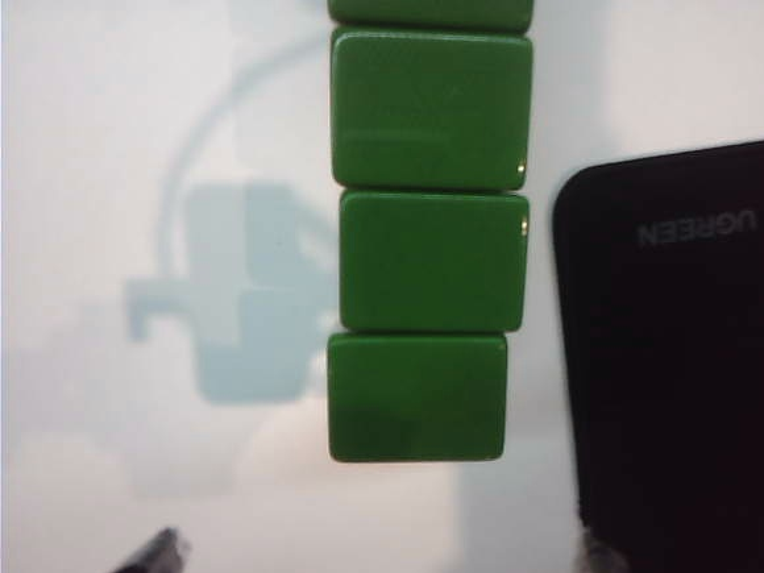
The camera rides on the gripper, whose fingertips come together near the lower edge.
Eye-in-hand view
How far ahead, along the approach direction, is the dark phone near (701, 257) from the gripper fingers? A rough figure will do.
about 4 in

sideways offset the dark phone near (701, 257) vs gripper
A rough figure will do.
4 in right

